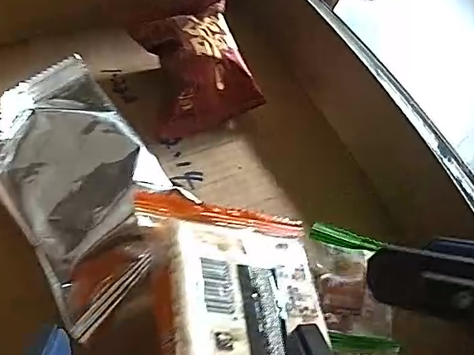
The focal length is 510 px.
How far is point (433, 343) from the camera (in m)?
0.202
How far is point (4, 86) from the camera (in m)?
0.217
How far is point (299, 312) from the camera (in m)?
0.161
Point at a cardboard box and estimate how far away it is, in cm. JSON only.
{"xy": [339, 147], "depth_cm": 24.5}
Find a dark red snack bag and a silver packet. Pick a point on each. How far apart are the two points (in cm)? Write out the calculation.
Dark red snack bag: pixel (211, 87), depth ≈ 21.7 cm
Silver packet: pixel (68, 165), depth ≈ 17.7 cm
Gap across the image ≈ 6.5 cm
Depth gap = 21.7 - 17.7 = 4.0 cm
Total distance = √(gap across the image² + depth gap²) = √(6.5² + 4.0²) = 7.6 cm
